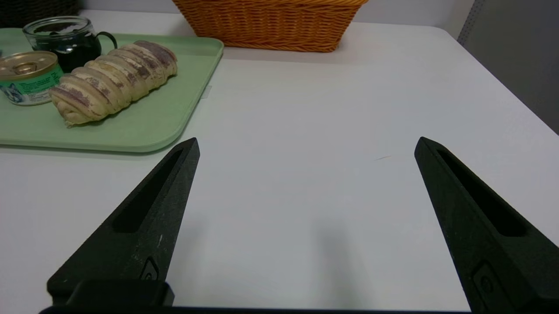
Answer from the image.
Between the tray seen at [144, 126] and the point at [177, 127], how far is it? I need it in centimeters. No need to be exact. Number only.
4
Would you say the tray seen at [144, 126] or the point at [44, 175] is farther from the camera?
tray seen at [144, 126]
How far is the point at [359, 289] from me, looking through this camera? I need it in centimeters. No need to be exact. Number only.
18
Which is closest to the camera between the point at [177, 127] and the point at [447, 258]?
point at [447, 258]
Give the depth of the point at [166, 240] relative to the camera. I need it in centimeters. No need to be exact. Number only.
9
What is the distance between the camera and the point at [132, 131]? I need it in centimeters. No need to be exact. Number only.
29
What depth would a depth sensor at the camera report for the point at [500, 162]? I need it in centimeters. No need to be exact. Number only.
27
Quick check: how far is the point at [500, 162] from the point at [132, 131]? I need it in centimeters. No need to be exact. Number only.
36
